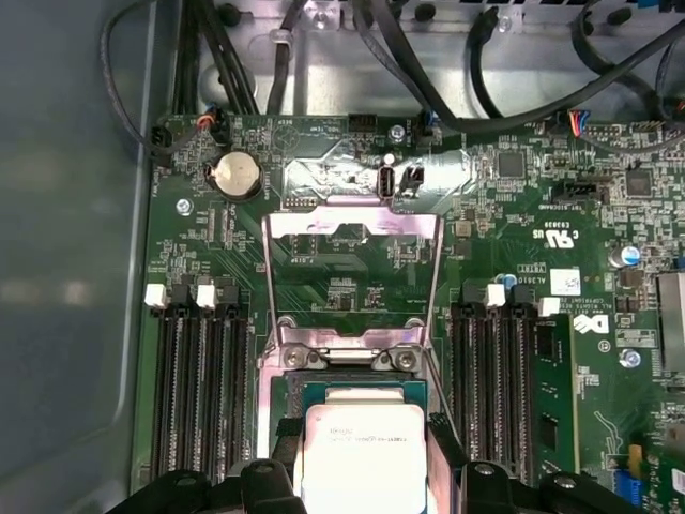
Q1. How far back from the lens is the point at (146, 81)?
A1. 0.188 metres

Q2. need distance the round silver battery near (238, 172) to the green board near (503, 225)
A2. 0.119 metres

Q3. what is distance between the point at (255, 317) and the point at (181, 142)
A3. 0.079 metres

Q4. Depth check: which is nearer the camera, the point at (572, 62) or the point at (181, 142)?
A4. the point at (181, 142)

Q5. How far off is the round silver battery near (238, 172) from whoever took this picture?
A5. 0.185 metres

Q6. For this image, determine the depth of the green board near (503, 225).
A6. 0.188 metres

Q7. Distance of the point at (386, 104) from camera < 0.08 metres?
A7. no

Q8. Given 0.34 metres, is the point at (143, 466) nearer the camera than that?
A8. yes

